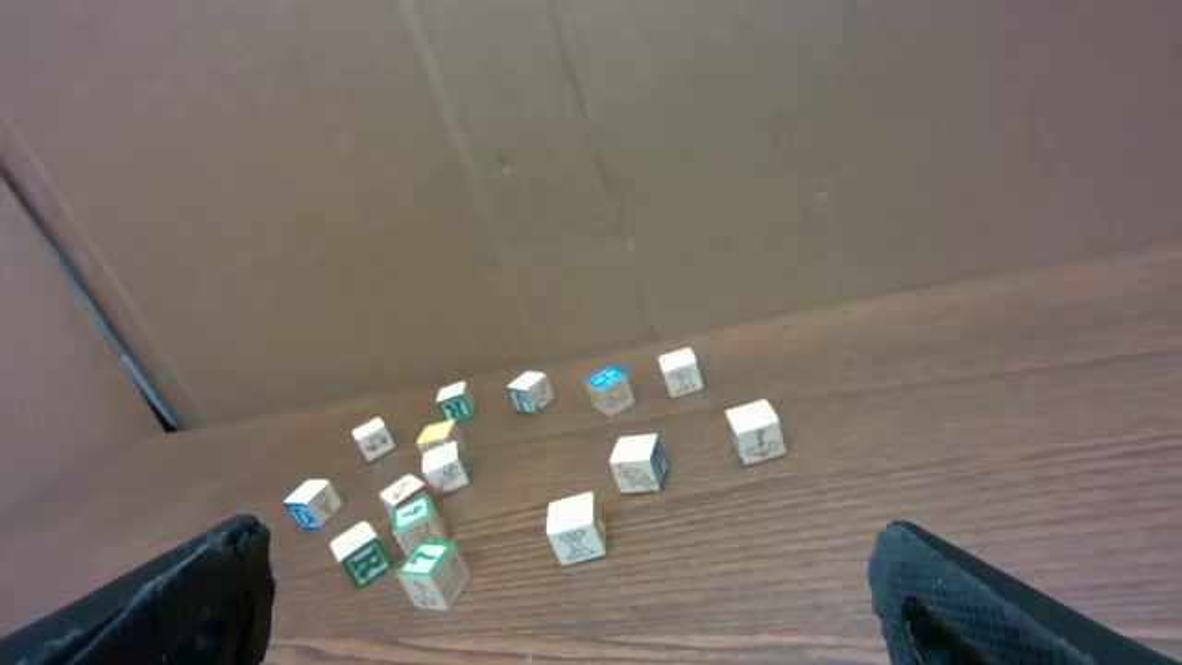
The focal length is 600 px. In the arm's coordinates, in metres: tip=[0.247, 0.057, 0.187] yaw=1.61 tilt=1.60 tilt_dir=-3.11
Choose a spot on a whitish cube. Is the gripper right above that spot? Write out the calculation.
Whitish cube: at (577, 529)
Spot straight below the gripper: below the picture
Gap right in the picture: about -0.067 m
Gap up in the picture: about 0.216 m
Picture right, in the arm's axes = (cos(yaw), sin(yaw)) = (cos(1.61), sin(1.61)) = (-0.039, 0.999)
Picture up, in the arm's axes = (-sin(yaw), cos(yaw)) = (-0.999, -0.039)
Move = gap right * picture right + gap up * picture up = -0.067 * (-0.039, 0.999) + 0.216 * (-0.999, -0.039) = (-0.213, -0.075) m
Goal = tip + move = (0.247, 0.057) + (-0.213, -0.075) = (0.034, -0.018) m
Distance to move = sqrt((-0.213)^2 + (-0.075)^2) = 0.226 m
Lined up (within 0.02 m)? 0.226 >= 0.02, so no
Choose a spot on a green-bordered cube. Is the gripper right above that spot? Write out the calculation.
Green-bordered cube: at (433, 573)
Spot straight below the gripper: below the picture
Gap right in the picture: about -0.160 m
Gap up in the picture: about 0.208 m
Picture right, in the arm's axes = (cos(yaw), sin(yaw)) = (cos(1.61), sin(1.61)) = (-0.039, 0.999)
Picture up, in the arm's axes = (-sin(yaw), cos(yaw)) = (-0.999, -0.039)
Move = gap right * picture right + gap up * picture up = -0.160 * (-0.039, 0.999) + 0.208 * (-0.999, -0.039) = (-0.202, -0.168) m
Goal = tip + move = (0.247, 0.057) + (-0.202, -0.168) = (0.045, -0.111) m
Distance to move = sqrt((-0.202)^2 + (-0.168)^2) = 0.263 m
Lined up (within 0.02 m)? 0.263 >= 0.02, so no
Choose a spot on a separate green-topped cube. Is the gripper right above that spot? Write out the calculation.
Separate green-topped cube: at (416, 518)
Spot straight below the gripper: below the picture
Gap right in the picture: about -0.190 m
Gap up in the picture: about 0.270 m
Picture right, in the arm's axes = (cos(yaw), sin(yaw)) = (cos(1.61), sin(1.61)) = (-0.039, 0.999)
Picture up, in the arm's axes = (-sin(yaw), cos(yaw)) = (-0.999, -0.039)
Move = gap right * picture right + gap up * picture up = -0.190 * (-0.039, 0.999) + 0.270 * (-0.999, -0.039) = (-0.262, -0.200) m
Goal = tip + move = (0.247, 0.057) + (-0.262, -0.200) = (-0.015, -0.143) m
Distance to move = sqrt((-0.262)^2 + (-0.200)^2) = 0.330 m
Lined up (within 0.02 m)? 0.330 >= 0.02, so no
